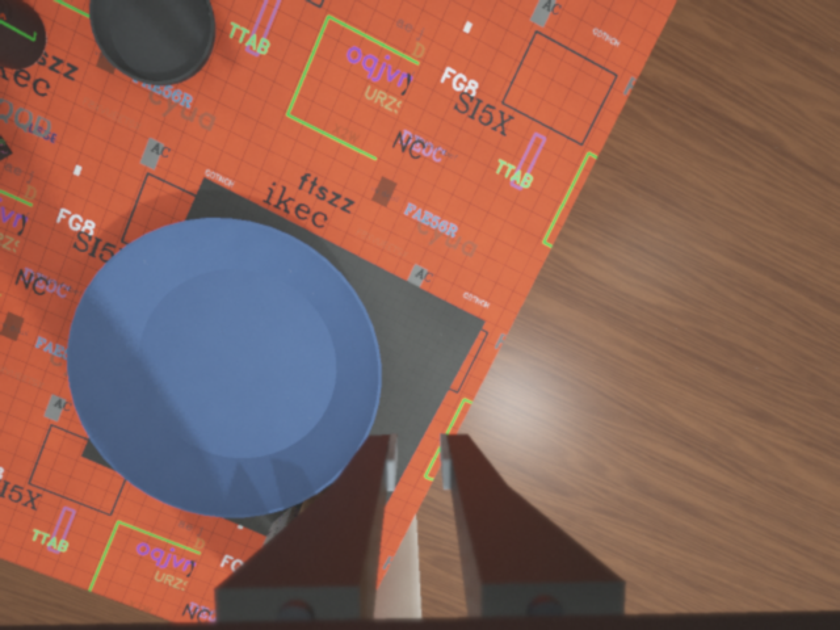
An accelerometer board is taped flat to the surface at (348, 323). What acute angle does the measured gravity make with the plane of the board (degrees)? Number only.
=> 55
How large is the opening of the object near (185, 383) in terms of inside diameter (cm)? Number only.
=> 24.9
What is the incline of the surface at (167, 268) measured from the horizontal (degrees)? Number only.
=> 33
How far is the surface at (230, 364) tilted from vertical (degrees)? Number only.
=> 90
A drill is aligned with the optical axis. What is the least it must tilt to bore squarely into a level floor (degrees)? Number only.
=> 9
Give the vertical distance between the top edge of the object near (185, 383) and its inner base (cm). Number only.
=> 2.8
